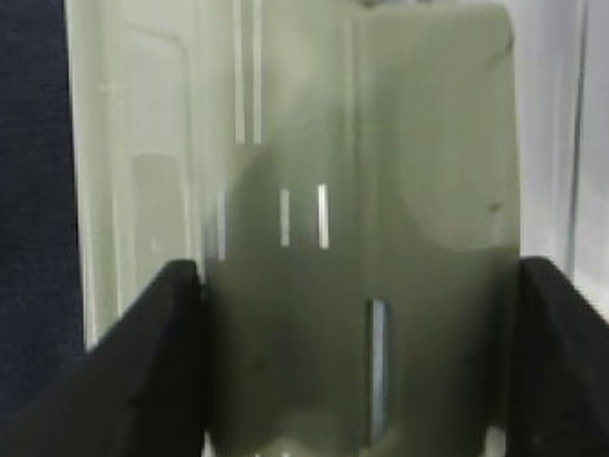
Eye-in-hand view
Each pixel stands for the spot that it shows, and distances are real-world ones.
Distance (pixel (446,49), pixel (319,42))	1.3 cm
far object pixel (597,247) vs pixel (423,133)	pixel (597,247)
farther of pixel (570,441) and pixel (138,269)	pixel (138,269)
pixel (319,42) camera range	8.5 cm
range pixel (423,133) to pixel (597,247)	11.3 cm
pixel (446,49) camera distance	8.7 cm
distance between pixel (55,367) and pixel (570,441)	30.8 cm
